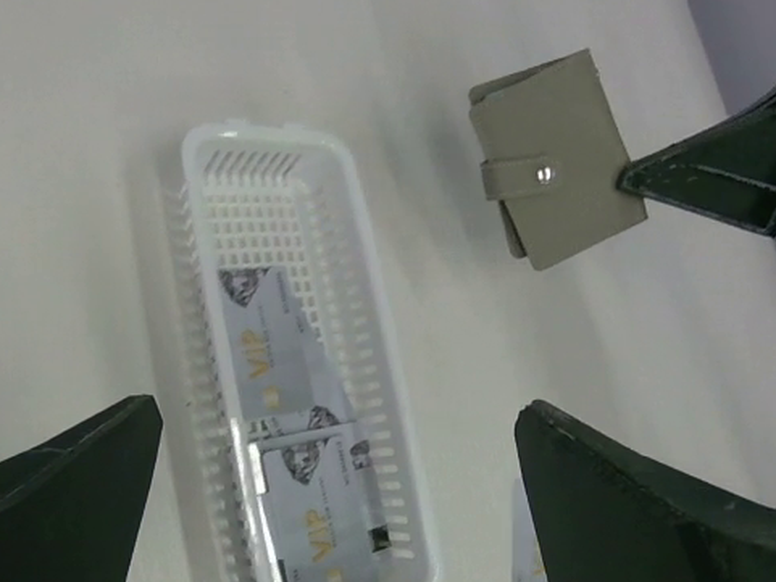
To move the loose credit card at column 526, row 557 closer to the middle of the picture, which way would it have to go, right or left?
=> left
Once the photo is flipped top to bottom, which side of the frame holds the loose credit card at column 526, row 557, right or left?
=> right
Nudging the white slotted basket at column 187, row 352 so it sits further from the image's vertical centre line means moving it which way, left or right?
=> left
